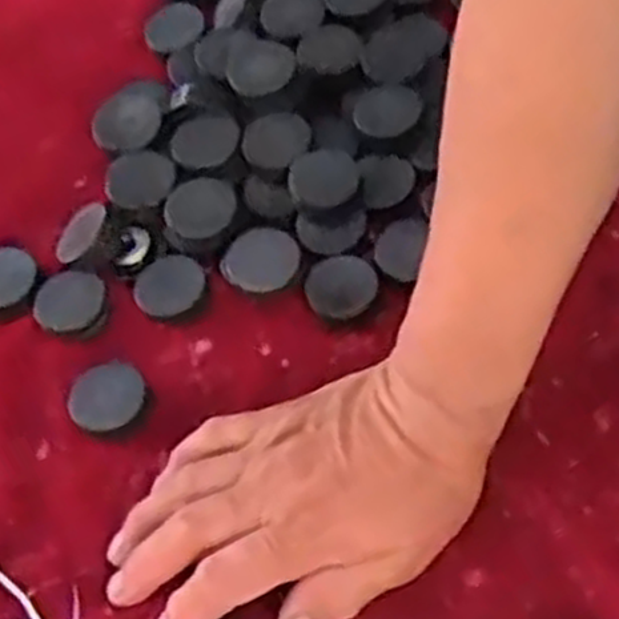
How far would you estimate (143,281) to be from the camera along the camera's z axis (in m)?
0.488

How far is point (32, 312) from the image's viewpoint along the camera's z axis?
48.9 centimetres

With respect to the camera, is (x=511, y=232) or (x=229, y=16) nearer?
(x=511, y=232)

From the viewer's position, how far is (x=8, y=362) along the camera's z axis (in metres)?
0.481

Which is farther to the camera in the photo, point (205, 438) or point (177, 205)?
point (177, 205)

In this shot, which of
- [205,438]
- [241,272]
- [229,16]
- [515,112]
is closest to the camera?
[515,112]

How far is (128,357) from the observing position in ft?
1.553

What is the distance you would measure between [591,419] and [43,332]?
0.815 feet

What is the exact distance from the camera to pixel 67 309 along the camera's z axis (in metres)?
0.481

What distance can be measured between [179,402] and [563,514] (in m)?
0.180

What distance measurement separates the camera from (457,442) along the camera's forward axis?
38.9cm

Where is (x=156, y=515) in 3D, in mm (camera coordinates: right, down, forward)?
(-61, 84, 419)

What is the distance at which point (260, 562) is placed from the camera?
39.0 cm

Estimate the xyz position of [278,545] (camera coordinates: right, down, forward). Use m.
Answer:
(-0.011, 0.090, 0.391)

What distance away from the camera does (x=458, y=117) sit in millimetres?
351

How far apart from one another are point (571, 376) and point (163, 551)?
0.186 meters

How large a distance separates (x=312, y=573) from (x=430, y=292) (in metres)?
0.118

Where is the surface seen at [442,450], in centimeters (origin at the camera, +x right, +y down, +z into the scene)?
(5.1, 5.5, 38.9)

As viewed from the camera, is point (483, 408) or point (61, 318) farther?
point (61, 318)

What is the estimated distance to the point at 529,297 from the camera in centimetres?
36.7

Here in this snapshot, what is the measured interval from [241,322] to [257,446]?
7.5 cm

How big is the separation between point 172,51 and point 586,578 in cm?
33.5

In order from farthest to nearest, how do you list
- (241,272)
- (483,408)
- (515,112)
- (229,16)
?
1. (229,16)
2. (241,272)
3. (483,408)
4. (515,112)
